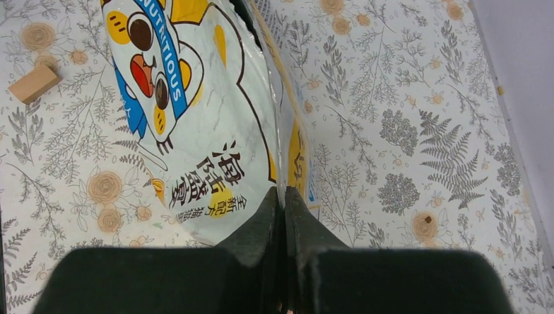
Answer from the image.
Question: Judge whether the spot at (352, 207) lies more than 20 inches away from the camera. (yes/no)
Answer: No

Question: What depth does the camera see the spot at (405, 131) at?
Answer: 44.5 centimetres

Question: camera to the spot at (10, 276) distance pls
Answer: 35.3 centimetres

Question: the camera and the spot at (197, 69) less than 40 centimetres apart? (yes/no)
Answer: Yes

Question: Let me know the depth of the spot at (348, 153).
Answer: 42.8 centimetres

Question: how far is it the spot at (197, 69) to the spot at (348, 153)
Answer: 28.9 centimetres

